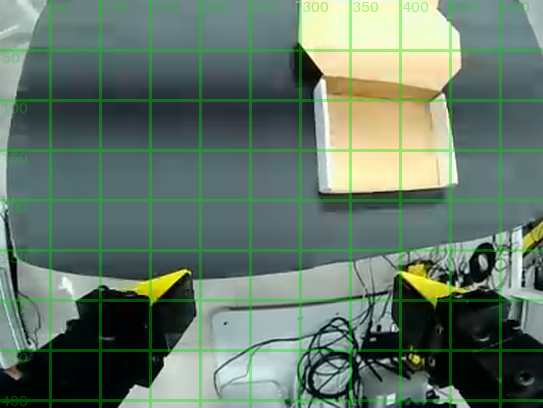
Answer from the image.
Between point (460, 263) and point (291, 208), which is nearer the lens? point (291, 208)
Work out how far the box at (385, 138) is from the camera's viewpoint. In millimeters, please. around 379 mm
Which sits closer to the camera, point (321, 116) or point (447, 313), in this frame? point (447, 313)
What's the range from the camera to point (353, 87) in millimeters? around 358 mm
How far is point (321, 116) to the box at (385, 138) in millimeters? around 107 mm
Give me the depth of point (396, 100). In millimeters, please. around 385 mm
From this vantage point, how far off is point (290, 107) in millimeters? around 369 mm
